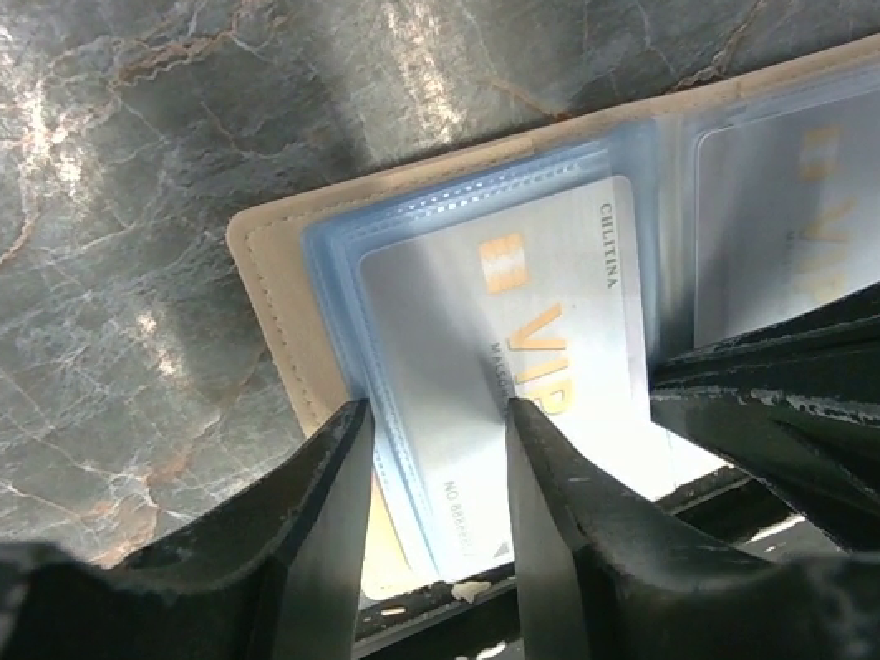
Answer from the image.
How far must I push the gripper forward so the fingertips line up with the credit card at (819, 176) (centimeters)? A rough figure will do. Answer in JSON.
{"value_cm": 4}
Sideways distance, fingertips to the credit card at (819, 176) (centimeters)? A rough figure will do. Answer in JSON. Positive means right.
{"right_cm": 8}
